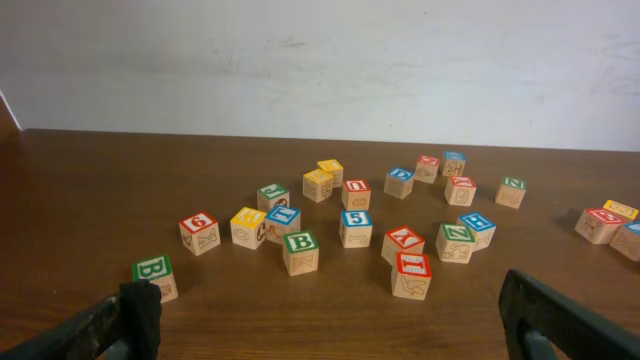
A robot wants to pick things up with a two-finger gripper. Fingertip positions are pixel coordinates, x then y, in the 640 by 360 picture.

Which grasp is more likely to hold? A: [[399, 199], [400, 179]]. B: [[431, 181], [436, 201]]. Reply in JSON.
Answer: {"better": "A", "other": "misses"}

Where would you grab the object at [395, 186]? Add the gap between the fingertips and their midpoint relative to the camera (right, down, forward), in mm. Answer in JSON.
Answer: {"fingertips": [[379, 179], [418, 196]], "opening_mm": 65, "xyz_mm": [112, 10, 472]}

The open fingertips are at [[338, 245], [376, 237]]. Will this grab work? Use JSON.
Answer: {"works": true}

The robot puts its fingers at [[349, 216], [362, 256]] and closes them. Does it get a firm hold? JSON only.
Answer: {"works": true}

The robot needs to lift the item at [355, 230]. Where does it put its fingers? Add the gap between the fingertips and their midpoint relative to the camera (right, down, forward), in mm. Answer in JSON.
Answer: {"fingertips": [[331, 235], [377, 234]], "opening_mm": 54, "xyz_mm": [39, 62, 377]}

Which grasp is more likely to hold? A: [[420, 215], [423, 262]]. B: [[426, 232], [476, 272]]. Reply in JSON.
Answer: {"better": "B", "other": "misses"}

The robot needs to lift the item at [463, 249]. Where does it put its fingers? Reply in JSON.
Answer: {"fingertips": [[454, 220], [466, 269]]}

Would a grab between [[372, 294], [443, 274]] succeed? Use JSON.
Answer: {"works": true}

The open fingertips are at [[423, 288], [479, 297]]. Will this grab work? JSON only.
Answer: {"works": false, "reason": "finger_hits_object"}

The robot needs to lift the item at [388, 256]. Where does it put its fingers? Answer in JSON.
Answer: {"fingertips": [[379, 267], [432, 267]]}

